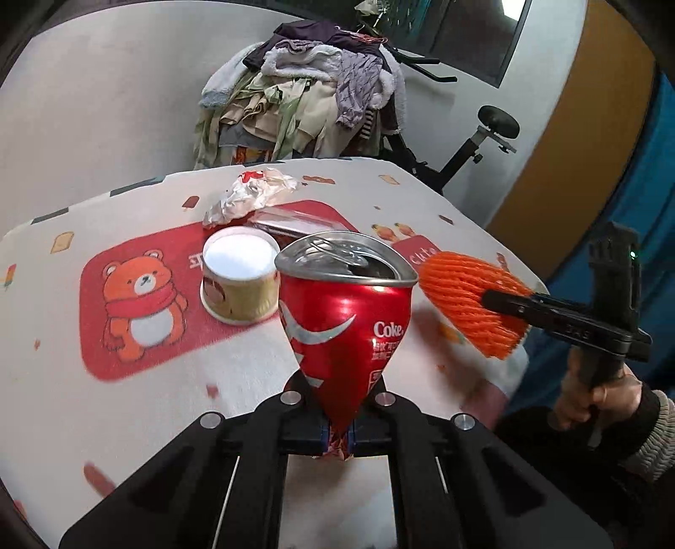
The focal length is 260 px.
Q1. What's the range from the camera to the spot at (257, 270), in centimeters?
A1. 21.0 centimeters.

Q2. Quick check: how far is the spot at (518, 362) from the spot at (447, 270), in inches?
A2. 8.1 inches.

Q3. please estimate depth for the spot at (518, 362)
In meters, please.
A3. 0.290 meters.

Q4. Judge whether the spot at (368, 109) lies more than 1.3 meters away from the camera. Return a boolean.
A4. False

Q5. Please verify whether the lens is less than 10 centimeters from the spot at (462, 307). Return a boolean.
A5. False

